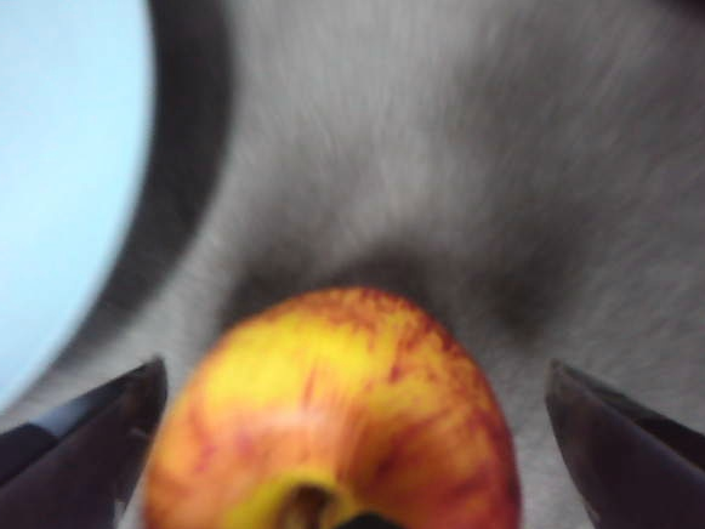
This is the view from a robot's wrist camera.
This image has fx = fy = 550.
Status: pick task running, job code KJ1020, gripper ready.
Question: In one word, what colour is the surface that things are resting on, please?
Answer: Grey

Question: Kindly provide the distance between the apple seen at x=331, y=434 and the spot at x=70, y=410. (in millimeters) A rough figure will do. Just the number.
Answer: 51

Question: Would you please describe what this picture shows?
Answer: A red and yellow apple sits between two dark gripper fingers on a blurry grey surface, with part of a pale blue rounded object at the upper left.

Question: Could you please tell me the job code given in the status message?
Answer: The job code is KJ1020.

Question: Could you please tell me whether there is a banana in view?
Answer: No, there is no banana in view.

Question: Find the distance between the apple seen at x=331, y=434 and the camera. (in millimeters) A rough figure will do. Just the number.
Answer: 85

